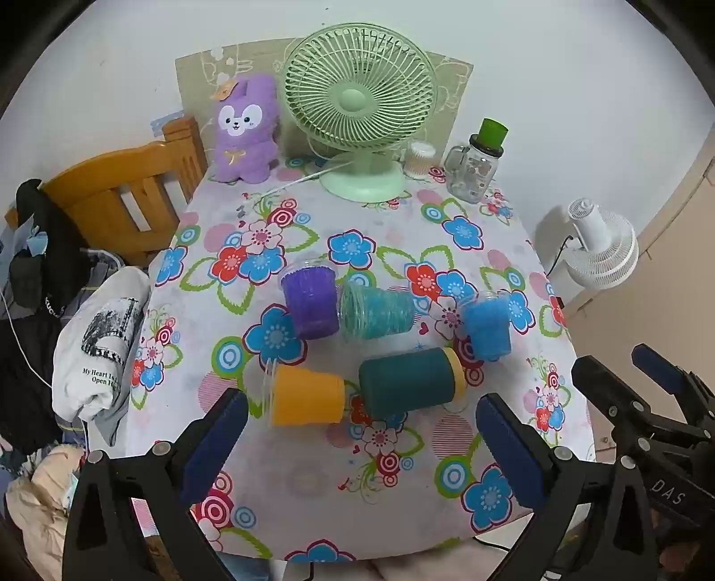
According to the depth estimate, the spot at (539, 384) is 34 cm from the camera.
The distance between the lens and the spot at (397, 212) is 48 cm.
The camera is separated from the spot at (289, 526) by 23 cm.
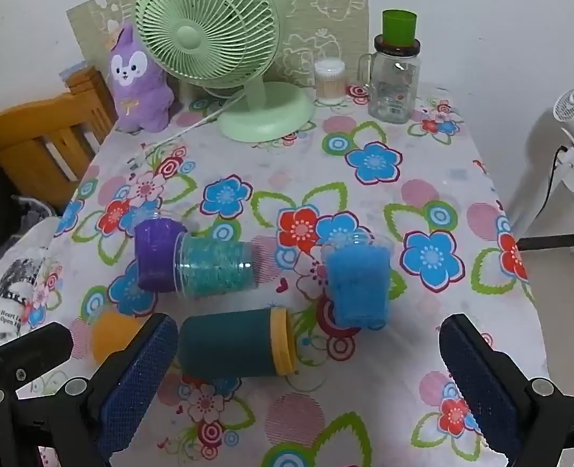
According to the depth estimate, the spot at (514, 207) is 86 cm from the camera.
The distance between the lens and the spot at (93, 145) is 74 cm.
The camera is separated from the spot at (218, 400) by 30 cm.
